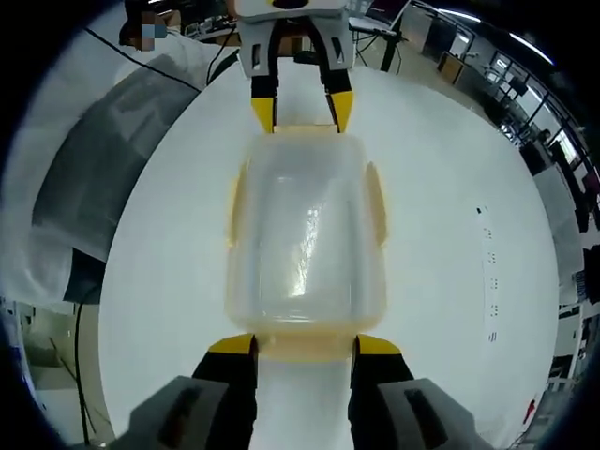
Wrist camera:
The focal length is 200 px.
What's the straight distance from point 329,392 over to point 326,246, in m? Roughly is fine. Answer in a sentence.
The estimated distance from point 326,246 to point 329,392 is 0.15m.
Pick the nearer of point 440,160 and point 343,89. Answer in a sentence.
For point 440,160 versus point 343,89, closer to the camera is point 343,89.
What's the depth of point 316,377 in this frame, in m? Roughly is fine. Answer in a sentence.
Point 316,377 lies at roughly 0.16m from the camera.
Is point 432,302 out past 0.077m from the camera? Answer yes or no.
yes
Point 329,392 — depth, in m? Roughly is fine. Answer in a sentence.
Relative to the camera, point 329,392 sits at a depth of 0.16m.
